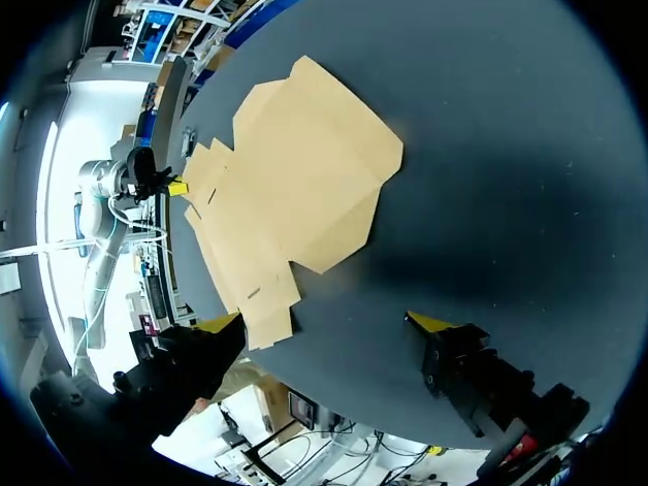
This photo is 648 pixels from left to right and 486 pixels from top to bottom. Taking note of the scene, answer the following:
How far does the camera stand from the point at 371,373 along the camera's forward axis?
20.0cm

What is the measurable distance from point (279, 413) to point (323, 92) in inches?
61.69

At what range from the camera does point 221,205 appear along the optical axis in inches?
14.09

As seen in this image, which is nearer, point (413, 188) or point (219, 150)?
point (413, 188)

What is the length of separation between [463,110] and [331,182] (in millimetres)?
142

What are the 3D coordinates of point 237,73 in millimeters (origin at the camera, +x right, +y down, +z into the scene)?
(-183, -358, 330)

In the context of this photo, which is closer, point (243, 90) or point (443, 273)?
point (443, 273)

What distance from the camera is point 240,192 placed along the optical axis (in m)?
0.311

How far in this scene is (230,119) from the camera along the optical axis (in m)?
0.341

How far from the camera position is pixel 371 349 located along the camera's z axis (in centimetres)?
19.8

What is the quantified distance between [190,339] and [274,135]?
257 millimetres

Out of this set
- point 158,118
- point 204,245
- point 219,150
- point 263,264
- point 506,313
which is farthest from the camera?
point 158,118

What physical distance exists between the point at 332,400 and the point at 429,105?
0.354 m

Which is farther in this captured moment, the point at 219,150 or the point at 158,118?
the point at 158,118

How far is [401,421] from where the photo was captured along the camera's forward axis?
0.584 feet

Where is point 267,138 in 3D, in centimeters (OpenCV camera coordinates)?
(-7.6, -14.0, 26.3)

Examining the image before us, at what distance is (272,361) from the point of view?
31.1 cm

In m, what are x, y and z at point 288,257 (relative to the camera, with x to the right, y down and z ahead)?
(-0.043, 0.017, 0.258)

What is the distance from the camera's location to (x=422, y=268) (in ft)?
0.537

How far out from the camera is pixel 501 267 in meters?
0.122

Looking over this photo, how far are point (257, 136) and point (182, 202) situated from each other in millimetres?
429

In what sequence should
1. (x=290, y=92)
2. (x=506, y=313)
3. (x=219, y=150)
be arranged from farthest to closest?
(x=219, y=150), (x=290, y=92), (x=506, y=313)

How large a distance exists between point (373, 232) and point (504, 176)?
123 mm
